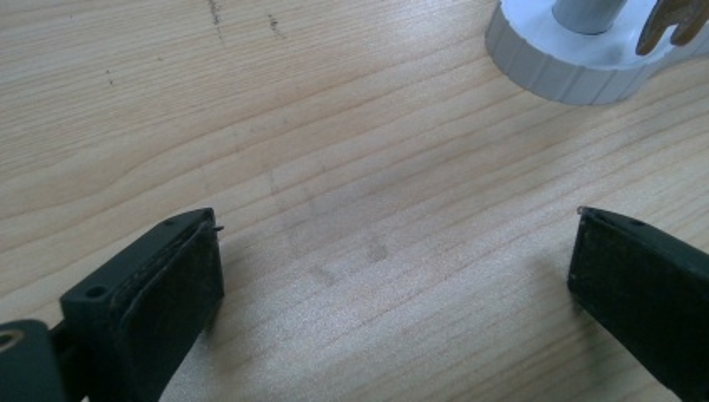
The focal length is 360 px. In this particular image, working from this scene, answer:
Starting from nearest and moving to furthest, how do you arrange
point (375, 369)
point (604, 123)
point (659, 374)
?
1. point (659, 374)
2. point (375, 369)
3. point (604, 123)

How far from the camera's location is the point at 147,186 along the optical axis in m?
0.11

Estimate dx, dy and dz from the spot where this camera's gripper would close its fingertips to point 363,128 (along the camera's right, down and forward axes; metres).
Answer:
(-0.007, -0.031, 0.005)

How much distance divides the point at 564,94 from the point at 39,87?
0.599 feet

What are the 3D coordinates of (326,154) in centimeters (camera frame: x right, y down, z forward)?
(-0.9, -1.5, 11.4)

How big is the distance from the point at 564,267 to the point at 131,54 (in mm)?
163

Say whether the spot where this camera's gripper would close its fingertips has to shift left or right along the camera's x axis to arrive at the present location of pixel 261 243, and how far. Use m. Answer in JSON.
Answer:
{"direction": "left", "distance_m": 0.036}

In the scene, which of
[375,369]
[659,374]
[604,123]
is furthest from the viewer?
[604,123]

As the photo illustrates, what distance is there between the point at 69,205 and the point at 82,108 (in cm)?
3.8

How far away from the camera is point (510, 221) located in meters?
0.10

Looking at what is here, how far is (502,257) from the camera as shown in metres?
0.10

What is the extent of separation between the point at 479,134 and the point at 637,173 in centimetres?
4.9

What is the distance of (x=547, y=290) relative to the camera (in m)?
0.10

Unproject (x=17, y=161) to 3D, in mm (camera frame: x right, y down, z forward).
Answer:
(-107, -13, 115)

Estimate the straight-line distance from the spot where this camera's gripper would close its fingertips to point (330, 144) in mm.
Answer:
31

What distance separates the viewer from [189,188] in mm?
110

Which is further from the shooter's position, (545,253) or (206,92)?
(206,92)

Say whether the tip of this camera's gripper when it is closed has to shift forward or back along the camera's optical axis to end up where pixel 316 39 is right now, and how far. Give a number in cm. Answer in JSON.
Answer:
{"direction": "forward", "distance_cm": 2.5}

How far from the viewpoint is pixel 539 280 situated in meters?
0.10

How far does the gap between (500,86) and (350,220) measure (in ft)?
0.24

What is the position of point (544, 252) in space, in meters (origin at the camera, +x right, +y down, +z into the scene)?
(0.052, 0.014, 0.099)

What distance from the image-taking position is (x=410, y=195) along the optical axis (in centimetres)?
10.8

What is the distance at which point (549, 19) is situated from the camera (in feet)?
0.40

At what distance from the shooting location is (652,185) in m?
0.11

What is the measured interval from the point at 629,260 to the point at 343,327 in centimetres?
6.3
